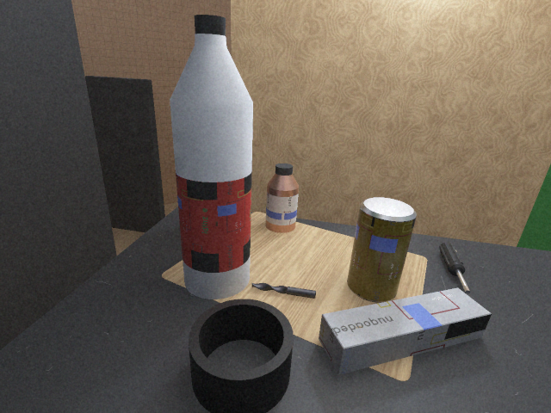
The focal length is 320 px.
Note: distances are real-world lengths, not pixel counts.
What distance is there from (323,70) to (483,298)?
0.659 m

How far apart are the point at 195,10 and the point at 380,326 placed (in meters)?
2.691

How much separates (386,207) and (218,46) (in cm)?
25.5

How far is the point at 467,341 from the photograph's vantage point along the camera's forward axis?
13.81 inches

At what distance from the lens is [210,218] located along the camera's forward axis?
34.9 cm

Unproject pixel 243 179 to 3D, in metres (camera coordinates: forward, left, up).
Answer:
(0.350, 0.036, 0.030)

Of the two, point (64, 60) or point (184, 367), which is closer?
point (184, 367)

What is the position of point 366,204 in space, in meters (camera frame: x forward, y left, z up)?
(0.384, -0.111, 0.003)

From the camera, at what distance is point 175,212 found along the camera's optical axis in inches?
24.42

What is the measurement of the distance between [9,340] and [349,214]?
32.95 inches

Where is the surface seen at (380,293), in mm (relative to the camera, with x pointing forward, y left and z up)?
(393, -131, -109)

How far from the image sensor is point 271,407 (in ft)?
0.886

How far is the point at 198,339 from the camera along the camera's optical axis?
276 mm

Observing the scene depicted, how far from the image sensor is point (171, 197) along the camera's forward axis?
109.08 inches

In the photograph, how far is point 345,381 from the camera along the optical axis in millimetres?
299

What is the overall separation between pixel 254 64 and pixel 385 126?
1.301 ft

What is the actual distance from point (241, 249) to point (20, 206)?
1.306ft

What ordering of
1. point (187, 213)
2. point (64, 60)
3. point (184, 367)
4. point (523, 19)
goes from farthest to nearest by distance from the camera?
point (523, 19)
point (64, 60)
point (187, 213)
point (184, 367)

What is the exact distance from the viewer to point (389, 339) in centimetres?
30.5

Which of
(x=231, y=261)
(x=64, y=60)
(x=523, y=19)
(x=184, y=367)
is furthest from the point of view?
(x=523, y=19)

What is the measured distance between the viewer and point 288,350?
270mm

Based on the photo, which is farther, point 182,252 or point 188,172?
point 182,252
